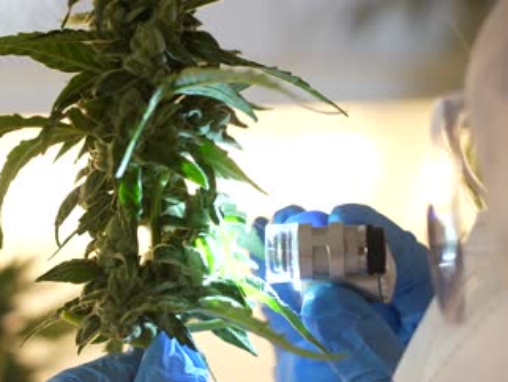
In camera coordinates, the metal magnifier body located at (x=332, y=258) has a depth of 58 centimetres.
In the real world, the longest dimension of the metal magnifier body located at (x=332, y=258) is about 5 centimetres.
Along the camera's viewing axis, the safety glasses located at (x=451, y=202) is 56 centimetres out.
